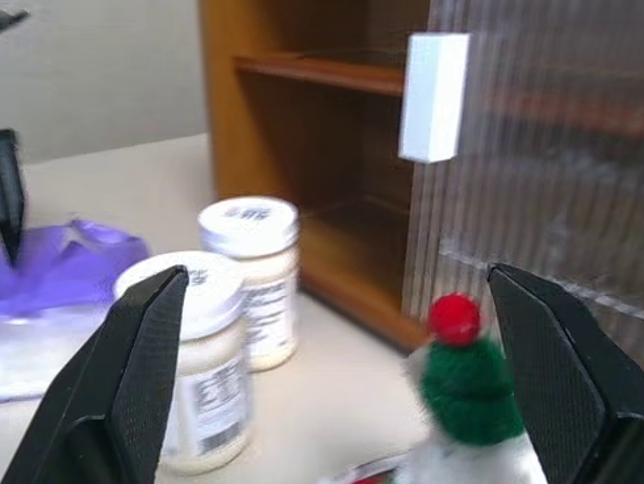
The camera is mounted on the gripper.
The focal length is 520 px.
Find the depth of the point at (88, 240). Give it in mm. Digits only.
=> 319
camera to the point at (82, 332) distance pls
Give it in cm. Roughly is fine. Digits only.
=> 27
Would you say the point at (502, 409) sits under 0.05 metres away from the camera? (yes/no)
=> No.
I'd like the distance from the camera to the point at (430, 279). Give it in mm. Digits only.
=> 287
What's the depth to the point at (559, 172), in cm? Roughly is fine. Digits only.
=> 22
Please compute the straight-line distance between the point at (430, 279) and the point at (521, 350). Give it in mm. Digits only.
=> 192
